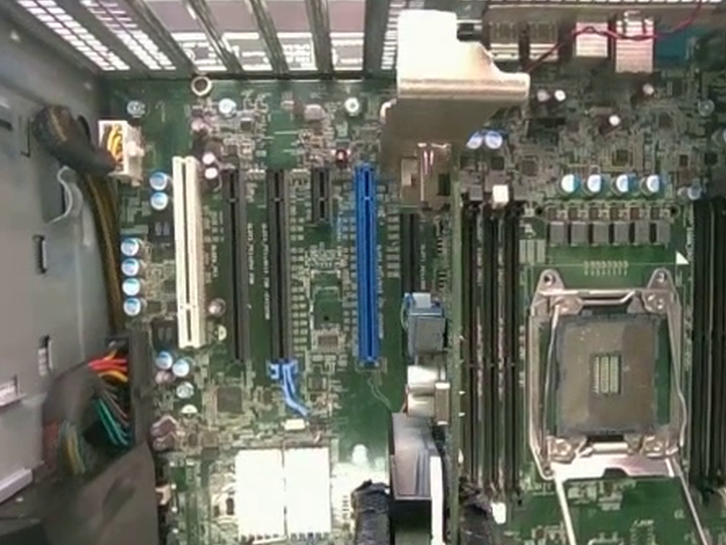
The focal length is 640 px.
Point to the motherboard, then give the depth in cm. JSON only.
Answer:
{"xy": [305, 389], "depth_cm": 30.6}

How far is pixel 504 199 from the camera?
0.945 feet

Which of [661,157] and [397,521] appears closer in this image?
[397,521]

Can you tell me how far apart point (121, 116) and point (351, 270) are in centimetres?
12.7

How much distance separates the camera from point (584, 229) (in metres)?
0.30

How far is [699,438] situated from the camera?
11.97 inches

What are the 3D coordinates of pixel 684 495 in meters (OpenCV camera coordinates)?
(0.161, 0.111, 0.308)

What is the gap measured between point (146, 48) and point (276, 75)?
0.204 feet

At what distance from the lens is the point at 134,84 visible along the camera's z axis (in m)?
0.30

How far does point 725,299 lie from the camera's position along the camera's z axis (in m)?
0.31

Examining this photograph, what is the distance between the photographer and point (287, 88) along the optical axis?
0.31m

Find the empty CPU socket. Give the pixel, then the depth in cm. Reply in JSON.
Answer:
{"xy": [606, 376], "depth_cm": 30.6}

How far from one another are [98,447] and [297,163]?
0.496 feet

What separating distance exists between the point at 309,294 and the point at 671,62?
20.5 cm

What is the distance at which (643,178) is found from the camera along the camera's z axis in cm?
30.5

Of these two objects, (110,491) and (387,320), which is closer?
(110,491)

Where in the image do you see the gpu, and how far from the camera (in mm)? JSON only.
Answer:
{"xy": [418, 534], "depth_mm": 127}

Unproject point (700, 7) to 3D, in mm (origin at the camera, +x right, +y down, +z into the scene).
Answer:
(141, -111, 268)

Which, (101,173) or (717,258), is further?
(717,258)

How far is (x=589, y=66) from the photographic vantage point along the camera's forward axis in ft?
0.96
